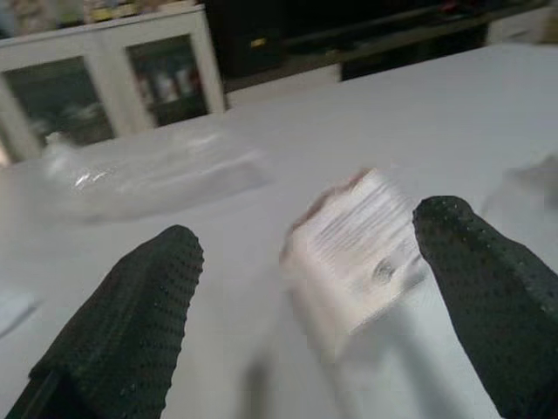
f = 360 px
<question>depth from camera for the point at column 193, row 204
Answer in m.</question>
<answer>approx. 0.298 meters</answer>
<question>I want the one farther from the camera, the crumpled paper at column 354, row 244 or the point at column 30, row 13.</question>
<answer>the point at column 30, row 13</answer>
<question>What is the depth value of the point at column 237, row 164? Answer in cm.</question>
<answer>approx. 34.3 centimeters</answer>
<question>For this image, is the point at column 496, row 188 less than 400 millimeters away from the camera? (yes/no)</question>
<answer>yes</answer>
